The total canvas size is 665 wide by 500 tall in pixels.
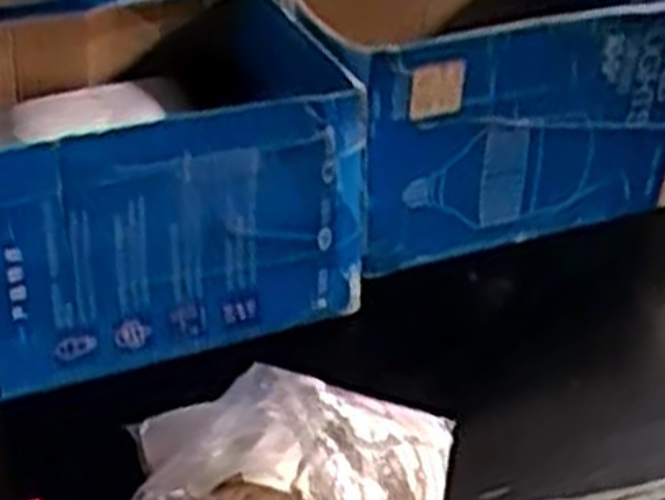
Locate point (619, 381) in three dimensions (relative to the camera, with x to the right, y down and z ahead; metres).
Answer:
(0.212, 0.097, 0.932)

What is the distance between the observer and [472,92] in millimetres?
775

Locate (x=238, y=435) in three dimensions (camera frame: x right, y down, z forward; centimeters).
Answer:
(-4.7, 9.1, 61.5)

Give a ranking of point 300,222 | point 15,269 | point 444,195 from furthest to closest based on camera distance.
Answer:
1. point 444,195
2. point 300,222
3. point 15,269

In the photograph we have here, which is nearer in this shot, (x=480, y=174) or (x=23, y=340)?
(x=23, y=340)

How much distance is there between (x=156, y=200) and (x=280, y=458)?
0.160 m

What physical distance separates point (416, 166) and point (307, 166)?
3.83 inches

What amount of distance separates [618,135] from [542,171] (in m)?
0.057

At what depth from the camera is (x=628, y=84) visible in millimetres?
815

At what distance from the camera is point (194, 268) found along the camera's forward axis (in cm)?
71.7

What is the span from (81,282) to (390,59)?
219 mm

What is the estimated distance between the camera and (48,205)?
63.9 cm

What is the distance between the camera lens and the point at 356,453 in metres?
0.605

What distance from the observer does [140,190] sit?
2.182ft

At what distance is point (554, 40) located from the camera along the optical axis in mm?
774

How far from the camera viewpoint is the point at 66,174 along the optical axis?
2.077ft

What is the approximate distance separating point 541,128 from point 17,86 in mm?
333

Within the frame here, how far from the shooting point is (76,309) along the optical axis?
0.685 metres

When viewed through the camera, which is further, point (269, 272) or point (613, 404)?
point (613, 404)

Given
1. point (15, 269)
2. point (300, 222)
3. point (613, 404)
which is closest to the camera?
point (15, 269)

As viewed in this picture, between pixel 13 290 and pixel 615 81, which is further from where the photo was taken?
pixel 615 81

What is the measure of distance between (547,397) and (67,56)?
16.32 inches

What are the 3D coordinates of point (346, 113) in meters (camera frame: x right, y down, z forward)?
(0.008, -0.076, 0.709)
